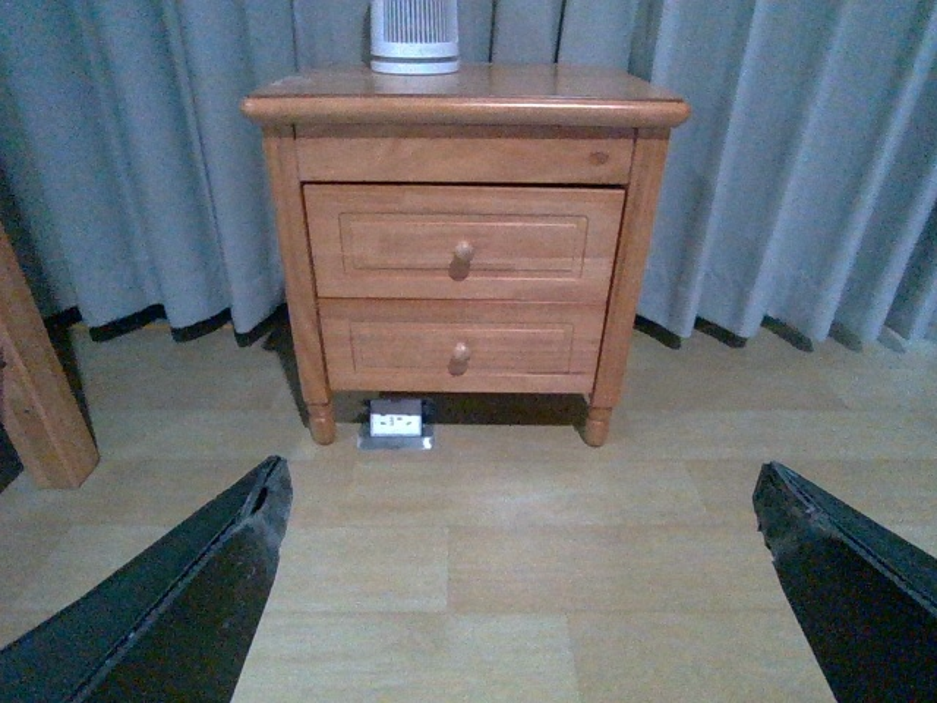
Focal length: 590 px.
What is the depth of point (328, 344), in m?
0.769
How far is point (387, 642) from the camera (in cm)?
62.4
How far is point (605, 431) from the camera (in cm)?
87.2
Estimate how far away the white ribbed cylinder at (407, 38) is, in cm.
75.3
